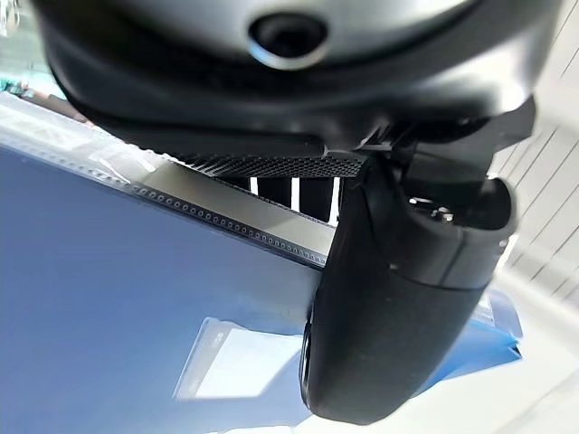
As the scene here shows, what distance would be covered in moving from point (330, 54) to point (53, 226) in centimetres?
9.7

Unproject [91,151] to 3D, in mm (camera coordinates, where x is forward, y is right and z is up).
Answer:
(86, -66, 24)

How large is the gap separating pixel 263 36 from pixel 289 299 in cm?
8.9

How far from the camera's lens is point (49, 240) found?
8.9 centimetres

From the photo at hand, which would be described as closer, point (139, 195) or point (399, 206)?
point (399, 206)

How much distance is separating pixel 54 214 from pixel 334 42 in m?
0.094

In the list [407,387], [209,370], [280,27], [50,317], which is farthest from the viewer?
[209,370]

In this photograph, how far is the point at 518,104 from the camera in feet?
0.156

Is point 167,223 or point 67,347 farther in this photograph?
point 67,347

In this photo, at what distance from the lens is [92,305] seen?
108mm

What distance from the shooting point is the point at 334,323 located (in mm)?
76

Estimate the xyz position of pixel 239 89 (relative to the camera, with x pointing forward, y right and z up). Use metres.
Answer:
(0.049, -0.011, 0.025)

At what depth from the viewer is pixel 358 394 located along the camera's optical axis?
0.082 m

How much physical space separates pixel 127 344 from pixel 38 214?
0.069m

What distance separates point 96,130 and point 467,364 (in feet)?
0.586

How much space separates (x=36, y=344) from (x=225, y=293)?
0.087 metres

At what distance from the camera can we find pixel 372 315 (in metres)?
0.064

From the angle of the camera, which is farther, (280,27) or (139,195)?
(139,195)

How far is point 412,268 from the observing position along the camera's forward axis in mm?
55

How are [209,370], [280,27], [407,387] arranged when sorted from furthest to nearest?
[209,370], [407,387], [280,27]

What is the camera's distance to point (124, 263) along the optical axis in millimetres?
98

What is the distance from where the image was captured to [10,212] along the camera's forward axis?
0.082 metres

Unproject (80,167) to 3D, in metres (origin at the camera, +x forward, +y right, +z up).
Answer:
(0.079, -0.065, 0.018)
